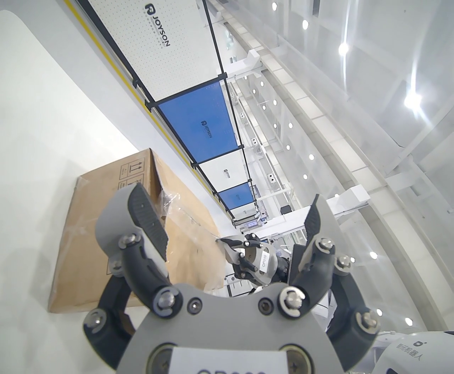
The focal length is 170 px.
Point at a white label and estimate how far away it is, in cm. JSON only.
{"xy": [265, 256], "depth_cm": 30.2}
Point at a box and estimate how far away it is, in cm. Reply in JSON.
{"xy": [81, 277], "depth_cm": 21.1}
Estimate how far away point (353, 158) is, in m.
5.031
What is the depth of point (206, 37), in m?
1.840
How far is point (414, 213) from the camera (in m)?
3.887
